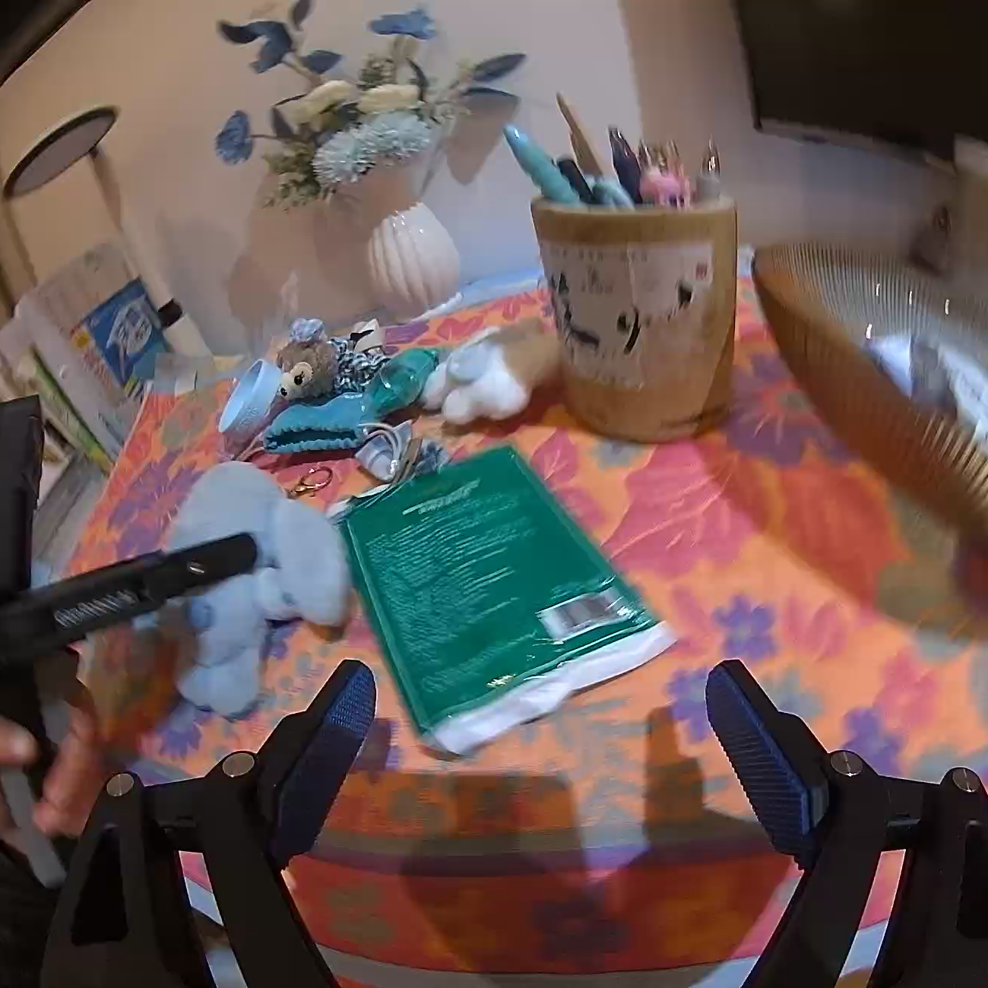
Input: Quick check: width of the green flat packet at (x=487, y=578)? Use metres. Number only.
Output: 0.094
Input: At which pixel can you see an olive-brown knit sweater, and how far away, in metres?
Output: not in the image
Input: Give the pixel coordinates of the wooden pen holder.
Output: (x=639, y=305)
